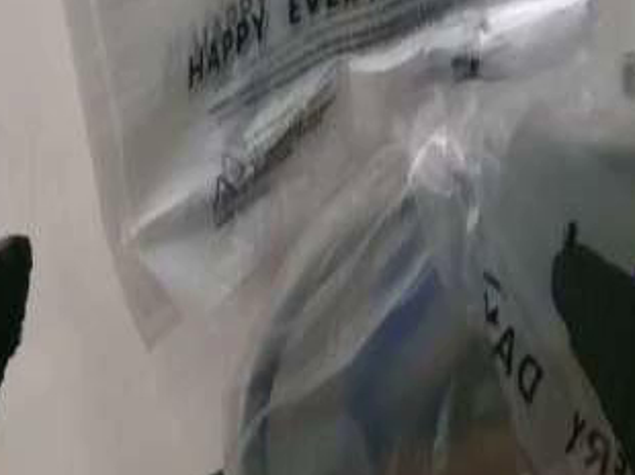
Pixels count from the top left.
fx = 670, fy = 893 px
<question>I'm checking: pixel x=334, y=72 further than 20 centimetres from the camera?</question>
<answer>Yep</answer>
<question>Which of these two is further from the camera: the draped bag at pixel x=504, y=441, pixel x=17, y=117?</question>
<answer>Pixel x=17, y=117</answer>
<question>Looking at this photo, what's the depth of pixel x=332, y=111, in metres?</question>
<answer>0.455 metres</answer>
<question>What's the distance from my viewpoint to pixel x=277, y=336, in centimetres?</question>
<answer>24.5 centimetres</answer>
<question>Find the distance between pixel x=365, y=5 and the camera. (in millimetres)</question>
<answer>439 millimetres</answer>
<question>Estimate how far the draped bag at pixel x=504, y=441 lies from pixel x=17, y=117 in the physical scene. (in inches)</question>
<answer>12.2 inches</answer>
